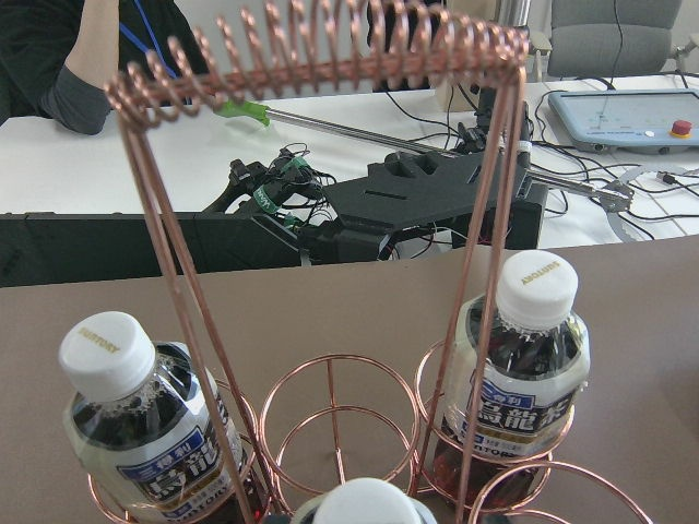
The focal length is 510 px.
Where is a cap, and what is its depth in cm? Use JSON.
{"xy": [107, 352], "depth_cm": 18.2}
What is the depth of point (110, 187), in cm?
86.8
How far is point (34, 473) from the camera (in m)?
0.371
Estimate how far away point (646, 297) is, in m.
0.486
